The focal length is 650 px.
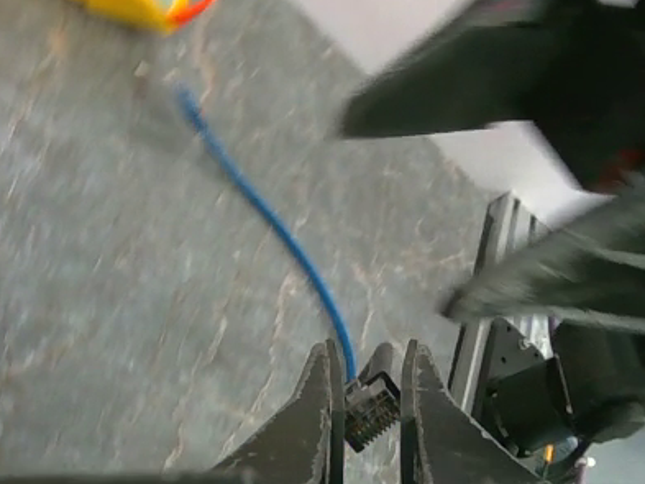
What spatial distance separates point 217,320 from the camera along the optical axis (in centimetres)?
40.0

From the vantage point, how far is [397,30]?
2.181ft

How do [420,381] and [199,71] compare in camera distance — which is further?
[199,71]

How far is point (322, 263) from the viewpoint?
48.5 cm

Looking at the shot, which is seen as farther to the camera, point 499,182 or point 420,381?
point 499,182

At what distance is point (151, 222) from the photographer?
0.407 m

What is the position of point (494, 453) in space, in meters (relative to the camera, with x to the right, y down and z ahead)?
(0.023, 0.028, 0.082)

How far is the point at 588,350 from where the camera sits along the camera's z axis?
42.8 centimetres

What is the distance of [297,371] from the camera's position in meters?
0.417

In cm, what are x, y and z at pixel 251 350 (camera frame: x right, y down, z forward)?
(-4.3, 6.8, 40.4)

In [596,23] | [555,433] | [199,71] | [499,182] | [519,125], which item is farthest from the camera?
[499,182]

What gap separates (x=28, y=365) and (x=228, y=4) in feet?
1.229

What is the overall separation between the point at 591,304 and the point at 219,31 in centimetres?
45.2

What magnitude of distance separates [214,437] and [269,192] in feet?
0.641

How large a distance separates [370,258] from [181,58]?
0.209 m

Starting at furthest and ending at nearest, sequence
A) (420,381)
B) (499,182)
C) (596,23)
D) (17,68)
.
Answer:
(499,182), (17,68), (596,23), (420,381)

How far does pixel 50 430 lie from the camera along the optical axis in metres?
0.309

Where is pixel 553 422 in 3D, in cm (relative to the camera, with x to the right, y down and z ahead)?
(17.3, 13.5, 46.1)

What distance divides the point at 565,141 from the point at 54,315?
0.859 ft

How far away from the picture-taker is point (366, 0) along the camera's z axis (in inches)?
25.87

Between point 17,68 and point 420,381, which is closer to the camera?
point 420,381

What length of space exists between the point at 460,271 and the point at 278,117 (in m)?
0.217

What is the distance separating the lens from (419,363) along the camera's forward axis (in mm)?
127
